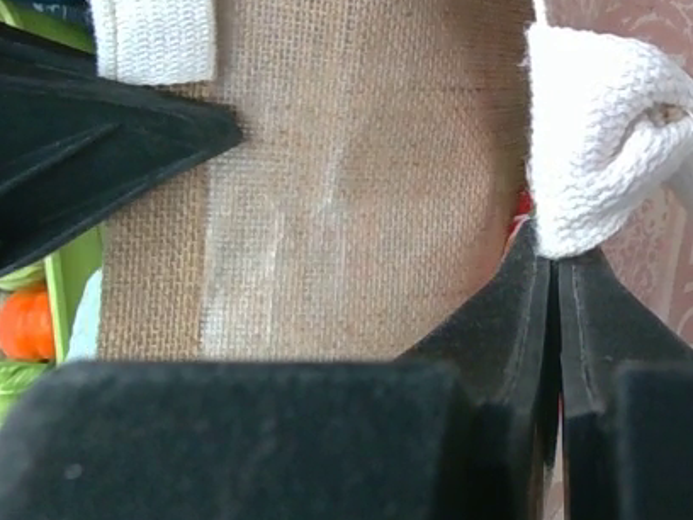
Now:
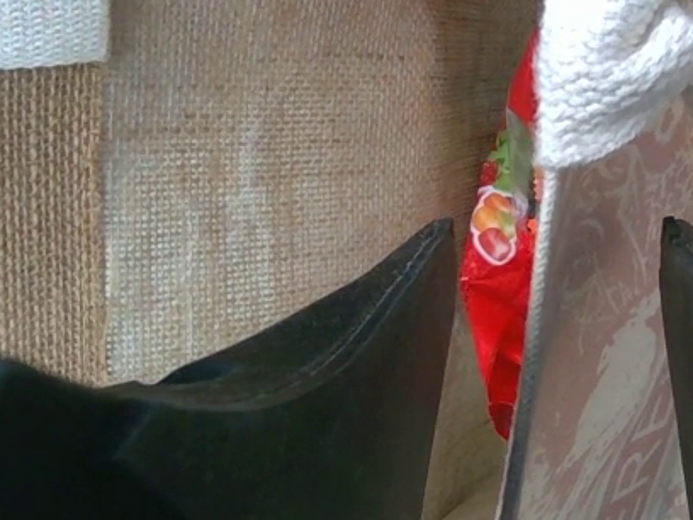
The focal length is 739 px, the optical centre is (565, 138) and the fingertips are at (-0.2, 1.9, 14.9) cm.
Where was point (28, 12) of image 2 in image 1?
[151, 41]
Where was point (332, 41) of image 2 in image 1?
[417, 76]
